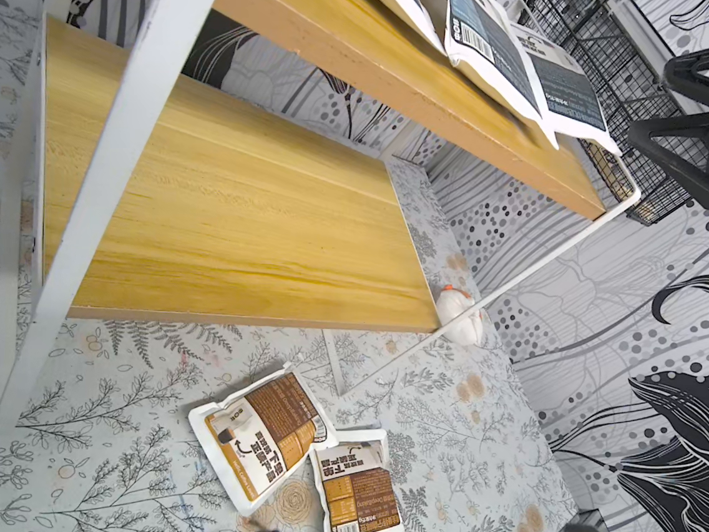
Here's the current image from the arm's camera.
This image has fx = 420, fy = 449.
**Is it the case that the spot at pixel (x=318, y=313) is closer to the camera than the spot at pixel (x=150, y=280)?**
no

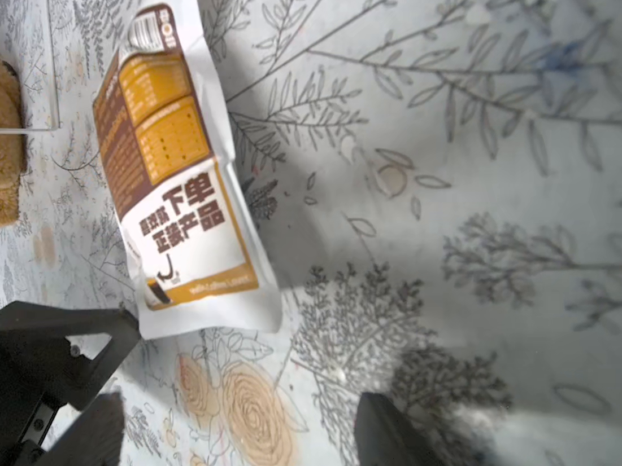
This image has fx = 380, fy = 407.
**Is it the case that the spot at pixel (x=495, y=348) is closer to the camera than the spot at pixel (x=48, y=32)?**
yes

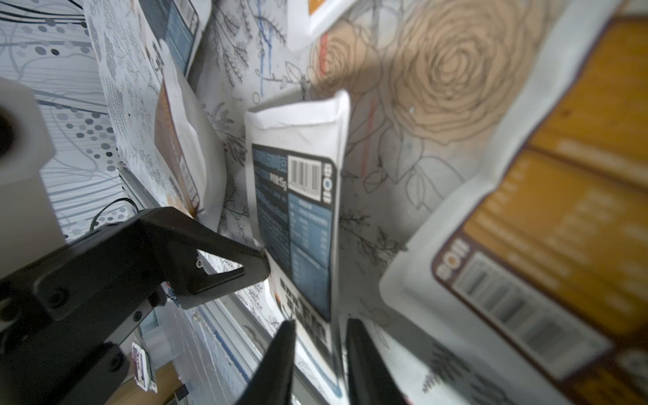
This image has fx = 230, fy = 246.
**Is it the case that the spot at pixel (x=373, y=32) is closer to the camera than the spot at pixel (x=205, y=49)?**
yes

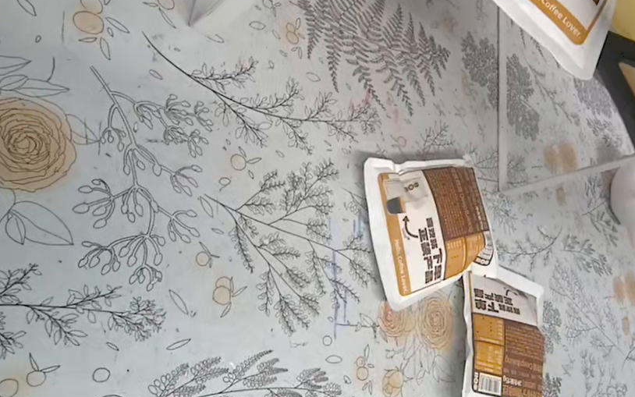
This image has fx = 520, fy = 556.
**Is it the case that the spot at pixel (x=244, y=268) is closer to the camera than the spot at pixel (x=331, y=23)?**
yes

